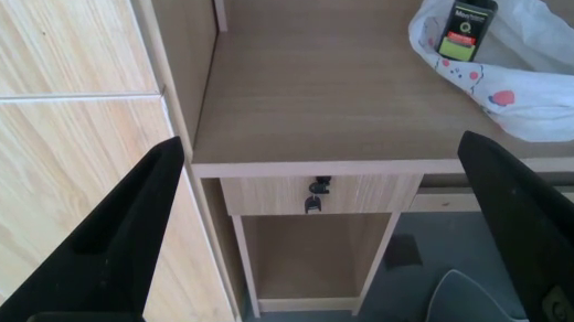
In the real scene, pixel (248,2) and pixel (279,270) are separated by 68 cm, point to point.
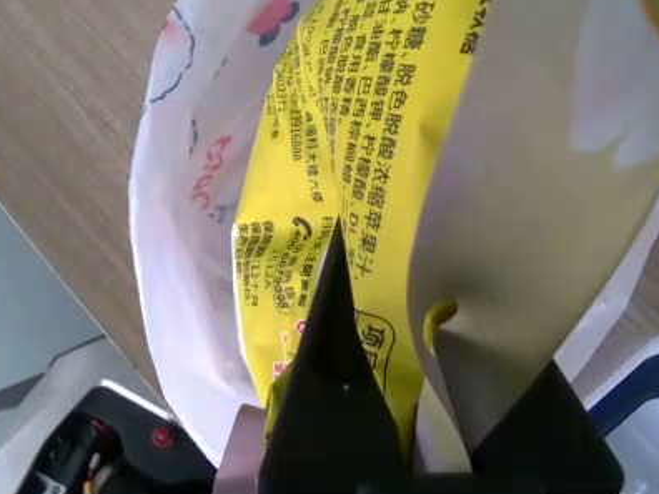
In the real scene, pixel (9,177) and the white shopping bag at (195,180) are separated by 15 cm, point to point.
